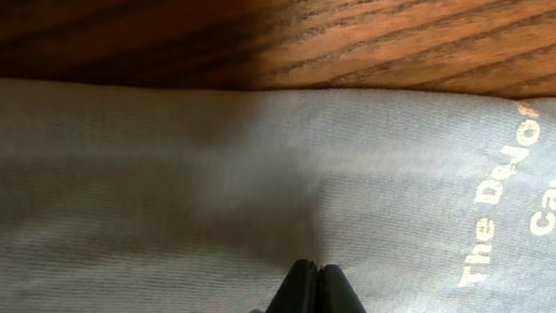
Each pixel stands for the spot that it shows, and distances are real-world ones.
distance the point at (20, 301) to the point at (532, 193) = 13.1 centimeters
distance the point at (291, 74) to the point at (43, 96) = 5.1 centimeters
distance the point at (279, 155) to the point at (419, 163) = 3.6 centimeters
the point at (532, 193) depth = 11.0 centimeters
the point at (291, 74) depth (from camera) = 9.3 centimeters
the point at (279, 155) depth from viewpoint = 9.6 centimeters
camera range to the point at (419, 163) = 10.1 centimeters
